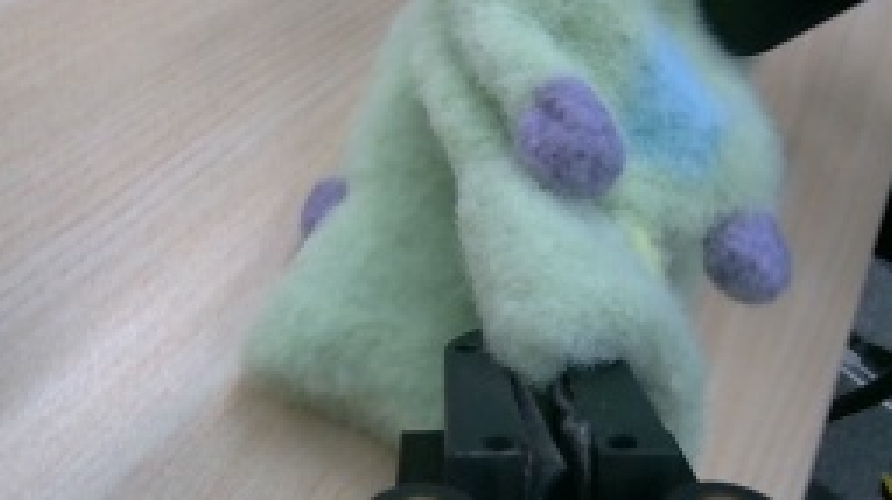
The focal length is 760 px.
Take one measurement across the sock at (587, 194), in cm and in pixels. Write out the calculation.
Physical size ≈ 7.8 cm
Endpoints: (366, 91), (785, 286)
Size in pixels = √((785 − 366)² + (286 − 91)²) = 462 px
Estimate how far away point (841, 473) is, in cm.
116.0
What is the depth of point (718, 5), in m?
0.122
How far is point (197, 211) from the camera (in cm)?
14.1
